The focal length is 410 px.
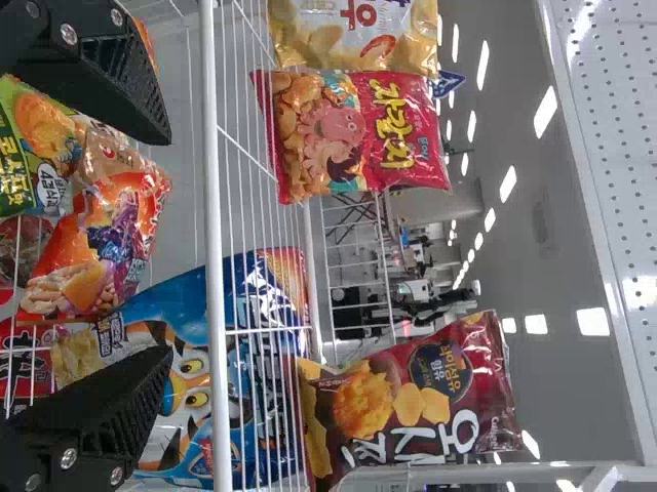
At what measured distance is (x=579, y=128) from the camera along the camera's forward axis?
49.4 cm

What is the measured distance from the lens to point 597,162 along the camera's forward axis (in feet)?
1.59

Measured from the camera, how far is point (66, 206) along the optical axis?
43.6cm

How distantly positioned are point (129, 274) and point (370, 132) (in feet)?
1.14

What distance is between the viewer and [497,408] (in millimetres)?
438

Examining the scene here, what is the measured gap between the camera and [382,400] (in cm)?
41.3

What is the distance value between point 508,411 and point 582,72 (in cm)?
42.6

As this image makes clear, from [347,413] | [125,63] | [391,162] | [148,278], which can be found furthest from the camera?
[148,278]

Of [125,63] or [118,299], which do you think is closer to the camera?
[125,63]

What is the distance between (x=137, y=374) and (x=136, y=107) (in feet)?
0.29

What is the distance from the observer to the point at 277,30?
20.24 inches

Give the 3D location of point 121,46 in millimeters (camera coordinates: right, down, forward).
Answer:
(-61, -57, 116)

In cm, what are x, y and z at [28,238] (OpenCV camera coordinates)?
(-36.1, -0.6, 47.5)

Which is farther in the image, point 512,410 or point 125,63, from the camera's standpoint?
point 512,410

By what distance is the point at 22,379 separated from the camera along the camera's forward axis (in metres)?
0.44

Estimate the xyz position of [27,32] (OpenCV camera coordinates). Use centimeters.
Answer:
(-6.7, -4.7, 8.8)

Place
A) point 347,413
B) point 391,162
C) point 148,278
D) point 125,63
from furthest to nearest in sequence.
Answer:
point 148,278 → point 391,162 → point 347,413 → point 125,63

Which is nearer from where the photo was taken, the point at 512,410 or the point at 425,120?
the point at 512,410

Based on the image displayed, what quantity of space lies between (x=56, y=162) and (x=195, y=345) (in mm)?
251

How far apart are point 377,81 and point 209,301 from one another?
0.38 meters

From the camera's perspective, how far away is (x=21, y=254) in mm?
476

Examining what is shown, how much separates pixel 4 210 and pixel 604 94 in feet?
2.23

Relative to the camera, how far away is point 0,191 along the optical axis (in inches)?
14.97
